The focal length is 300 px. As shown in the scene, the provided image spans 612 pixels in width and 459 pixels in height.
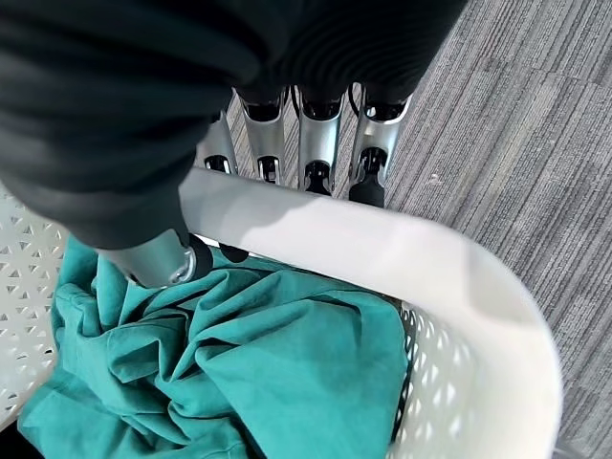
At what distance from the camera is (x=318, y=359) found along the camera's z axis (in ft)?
0.43

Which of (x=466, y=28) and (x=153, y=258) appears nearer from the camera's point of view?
(x=153, y=258)

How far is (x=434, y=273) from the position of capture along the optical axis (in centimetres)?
7.4

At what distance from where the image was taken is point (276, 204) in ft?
0.27

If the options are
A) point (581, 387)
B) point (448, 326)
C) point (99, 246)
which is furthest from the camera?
point (581, 387)

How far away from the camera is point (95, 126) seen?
43 millimetres

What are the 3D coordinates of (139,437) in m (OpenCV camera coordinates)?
(-0.085, 0.108, 0.169)

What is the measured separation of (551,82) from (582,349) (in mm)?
425

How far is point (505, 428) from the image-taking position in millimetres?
73

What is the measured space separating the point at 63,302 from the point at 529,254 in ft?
2.00

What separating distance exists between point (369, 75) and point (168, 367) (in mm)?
156

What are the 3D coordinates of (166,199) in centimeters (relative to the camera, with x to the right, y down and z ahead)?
(-2.5, -0.9, 6.2)

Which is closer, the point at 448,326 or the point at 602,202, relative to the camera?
the point at 448,326

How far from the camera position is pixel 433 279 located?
0.246 ft

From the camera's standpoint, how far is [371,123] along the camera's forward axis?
0.11 m

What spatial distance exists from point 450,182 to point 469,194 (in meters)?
0.04

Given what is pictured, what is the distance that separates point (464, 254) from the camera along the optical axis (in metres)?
0.07
